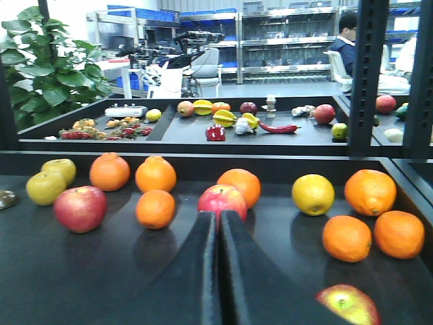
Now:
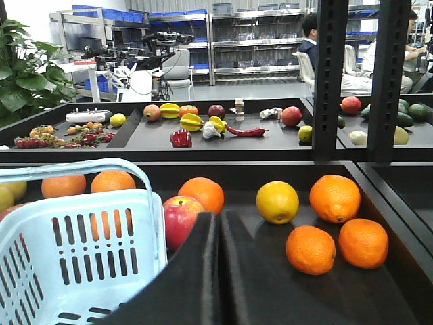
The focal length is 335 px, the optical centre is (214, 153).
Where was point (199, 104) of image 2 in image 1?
[231, 101]
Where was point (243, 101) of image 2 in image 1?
[276, 98]
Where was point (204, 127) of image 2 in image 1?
[237, 123]
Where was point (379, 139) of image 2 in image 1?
[416, 136]
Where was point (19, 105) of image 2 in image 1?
[59, 100]
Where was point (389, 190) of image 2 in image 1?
[425, 186]
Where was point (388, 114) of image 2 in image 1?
[426, 112]
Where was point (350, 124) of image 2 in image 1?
[384, 123]
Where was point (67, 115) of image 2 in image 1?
[107, 110]
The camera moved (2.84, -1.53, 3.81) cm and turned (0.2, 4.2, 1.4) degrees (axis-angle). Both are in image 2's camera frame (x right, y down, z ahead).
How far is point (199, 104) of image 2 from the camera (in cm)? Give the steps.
Match in image 1: (231, 101)
Lens distortion: small
Corrected for the turn = (231, 101) rotated by (-0.2, -4.2, -1.4) degrees = (205, 102)
Disparity in x = 205 - 199 = 6 px, too small to triangulate
Depth by eye ≈ 156.4 cm
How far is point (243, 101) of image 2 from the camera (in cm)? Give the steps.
Match in image 1: (276, 98)
Lens distortion: small
Corrected for the turn = (276, 98) rotated by (-0.2, -4.2, -1.4) degrees = (250, 99)
Disparity in x = 250 - 243 = 7 px, too small to triangulate
Depth by eye ≈ 152.7 cm
